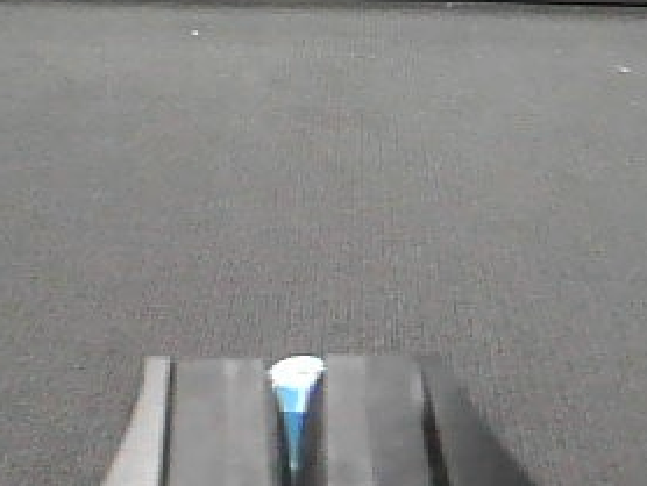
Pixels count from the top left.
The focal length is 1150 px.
Input: What's the depth to the point at (x=175, y=177)? Roughly is fine. Reply in plain English.
Output: Approximately 59 centimetres.
Input: When you look at this photo, can you tell me which of the two, the point at (x=461, y=156) or the point at (x=247, y=287), is positioned farther away from the camera that took it? Reply in plain English.
Output: The point at (x=461, y=156) is the more distant one.
Input: Can you tell if the point at (x=631, y=312) is more than 97 centimetres away from the camera? True or false?
Output: false
Input: Please report the distance between the lens and the point at (x=24, y=403). Roughly is fine. Reply in plain English.
Output: Maybe 41 centimetres.
Input: The point at (x=273, y=168): more than 40 centimetres from the lens or not? True or false?
Output: true
Input: What depth does the camera see the point at (x=8, y=212) at? Roughly is fine. Reply in plain English.
Output: 55 centimetres, roughly.
